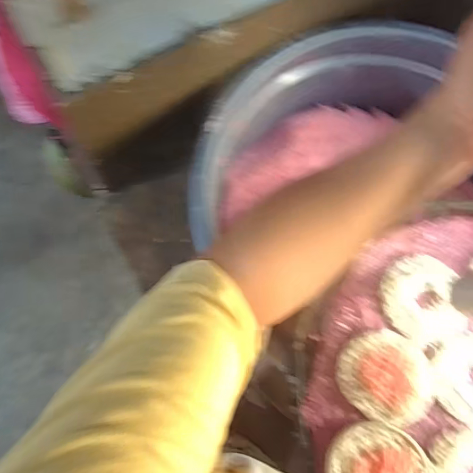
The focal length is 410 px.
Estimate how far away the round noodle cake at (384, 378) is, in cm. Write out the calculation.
Edges: (335, 380), (433, 380)
Actual span ≈ 8.8 cm
Apparent span = 433 - 335 = 98 px
Distance from the camera = focal length · actual span / apparent span = 410 · 8.8 / 98 = 36.8 cm
